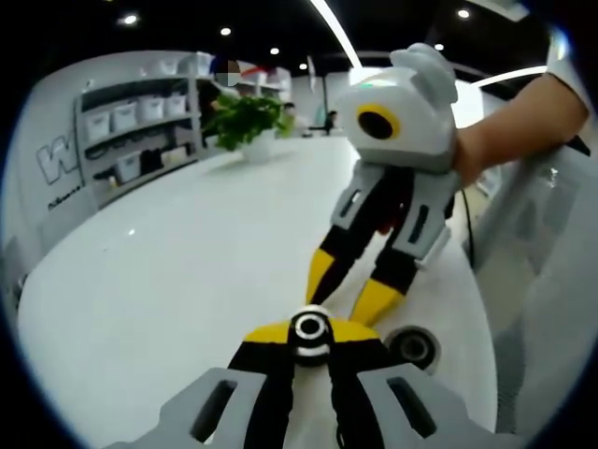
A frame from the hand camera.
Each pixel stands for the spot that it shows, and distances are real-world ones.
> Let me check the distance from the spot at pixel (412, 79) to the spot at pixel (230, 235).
Approximately 10.8 in.
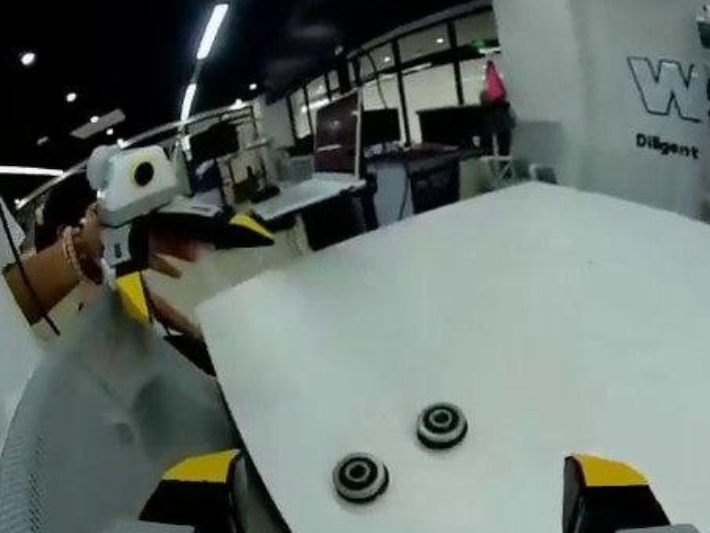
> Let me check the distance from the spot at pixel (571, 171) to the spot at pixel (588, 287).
Approximately 80.8 in.
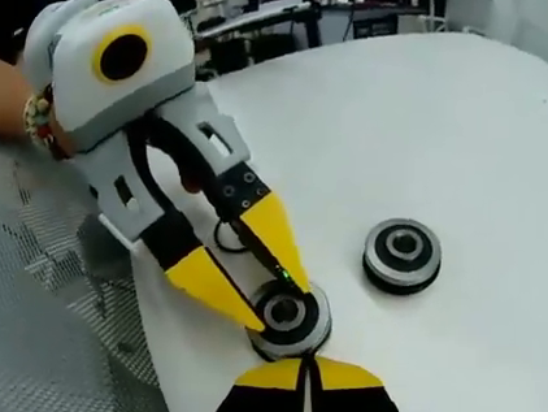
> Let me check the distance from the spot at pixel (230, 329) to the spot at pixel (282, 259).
Approximately 2.2 in.
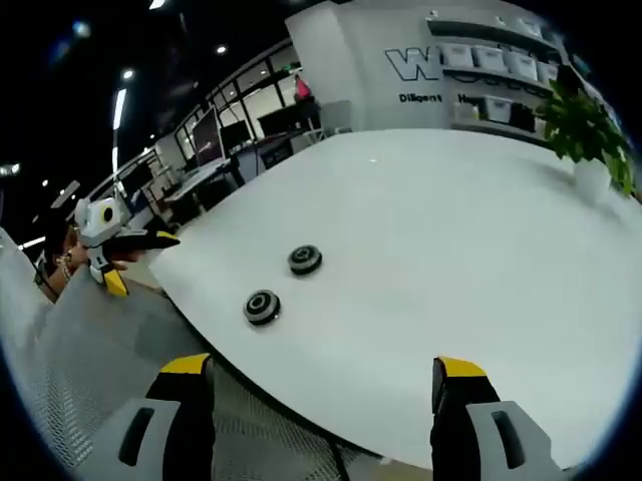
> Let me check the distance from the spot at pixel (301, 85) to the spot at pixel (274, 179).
Approximately 83.3 in.
